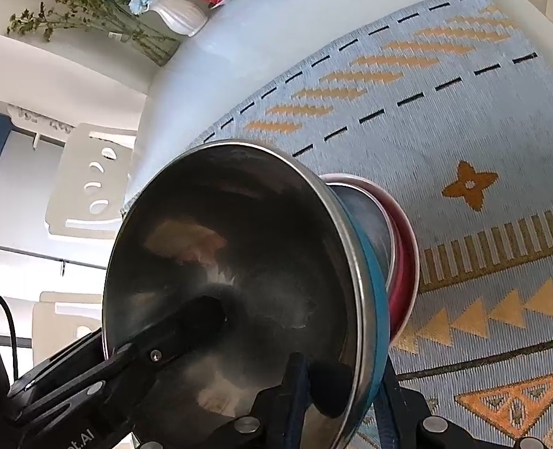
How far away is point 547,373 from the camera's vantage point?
12.9 cm

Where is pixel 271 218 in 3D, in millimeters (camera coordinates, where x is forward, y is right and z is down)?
(133, -2, -2)

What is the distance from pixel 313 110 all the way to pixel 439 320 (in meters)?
0.25

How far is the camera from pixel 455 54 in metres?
0.24

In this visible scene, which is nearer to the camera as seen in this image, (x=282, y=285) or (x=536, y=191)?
(x=282, y=285)

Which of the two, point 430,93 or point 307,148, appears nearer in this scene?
point 430,93

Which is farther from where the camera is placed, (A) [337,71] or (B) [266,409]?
(A) [337,71]

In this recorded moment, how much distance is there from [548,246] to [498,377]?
0.310 ft

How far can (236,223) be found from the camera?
0.14m

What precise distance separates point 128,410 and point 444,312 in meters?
0.20

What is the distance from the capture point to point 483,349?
164mm

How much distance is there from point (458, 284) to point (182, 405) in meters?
0.18

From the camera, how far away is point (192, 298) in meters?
0.15

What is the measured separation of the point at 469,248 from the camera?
19.0 cm

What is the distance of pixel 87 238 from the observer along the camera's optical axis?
0.69m

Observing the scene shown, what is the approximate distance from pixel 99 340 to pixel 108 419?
0.275ft

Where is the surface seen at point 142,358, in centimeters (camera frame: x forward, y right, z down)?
(10.2, -5.1, 4.6)

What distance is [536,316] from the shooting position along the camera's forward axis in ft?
0.48

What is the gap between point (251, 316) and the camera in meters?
0.14

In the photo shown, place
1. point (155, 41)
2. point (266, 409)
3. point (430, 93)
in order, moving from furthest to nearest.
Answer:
point (155, 41) → point (430, 93) → point (266, 409)

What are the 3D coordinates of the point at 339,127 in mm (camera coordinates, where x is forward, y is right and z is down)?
(302, 58, -96)

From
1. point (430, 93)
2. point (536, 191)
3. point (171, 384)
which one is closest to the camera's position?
point (171, 384)

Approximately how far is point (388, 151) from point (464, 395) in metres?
0.20
